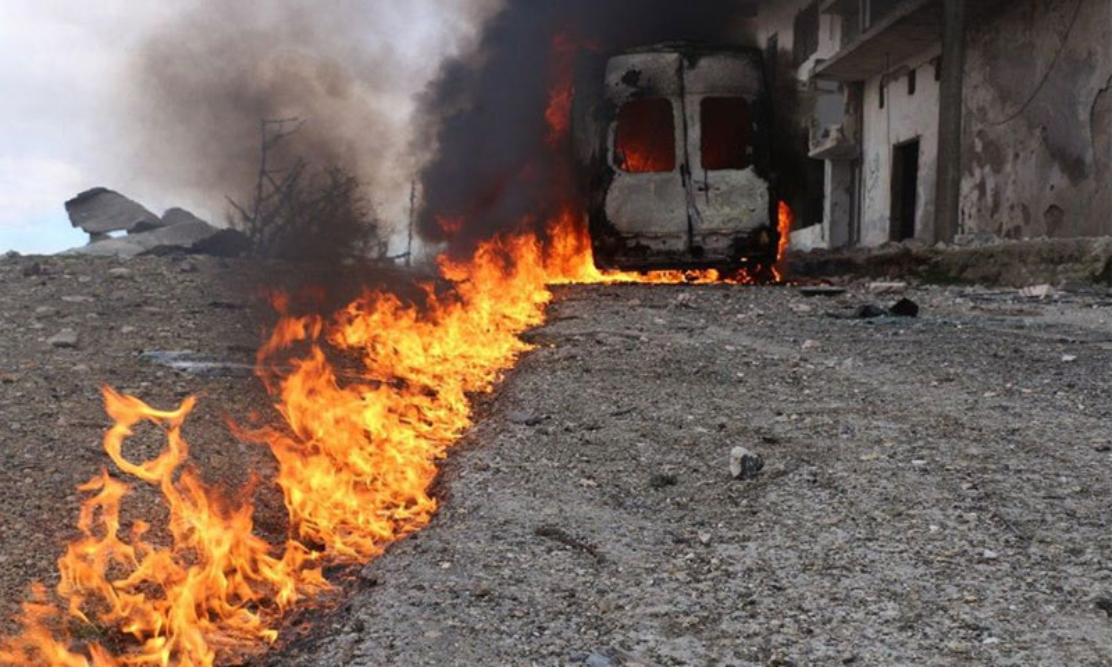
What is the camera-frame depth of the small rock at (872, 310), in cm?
771.9
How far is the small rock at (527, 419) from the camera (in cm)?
489.1
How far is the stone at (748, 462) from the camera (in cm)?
397.3
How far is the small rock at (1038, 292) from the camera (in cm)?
896.1
